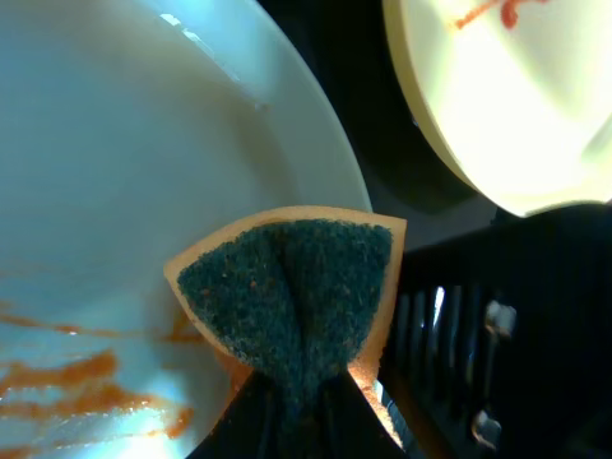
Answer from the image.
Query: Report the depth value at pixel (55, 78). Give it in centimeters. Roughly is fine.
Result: 9cm
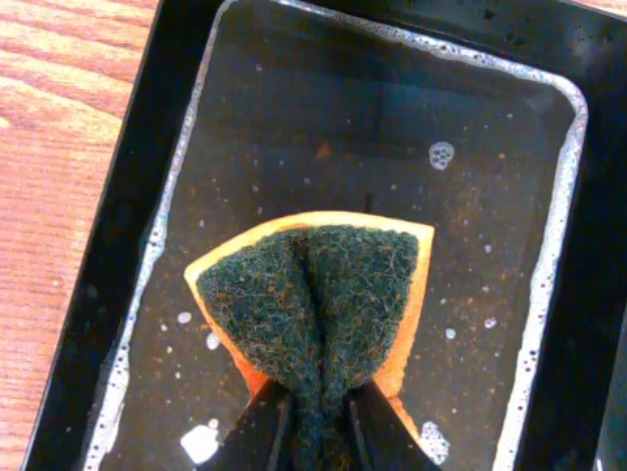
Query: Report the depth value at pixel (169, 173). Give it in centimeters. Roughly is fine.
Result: 18cm
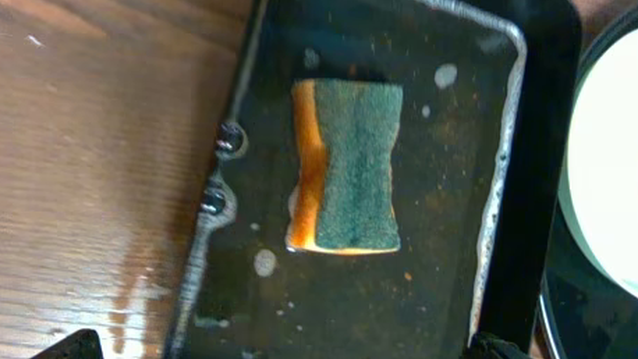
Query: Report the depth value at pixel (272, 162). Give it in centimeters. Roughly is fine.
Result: 24cm
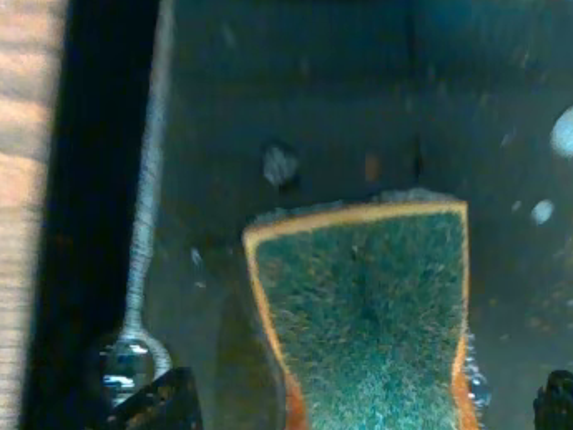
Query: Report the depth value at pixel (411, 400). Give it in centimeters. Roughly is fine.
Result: 12cm
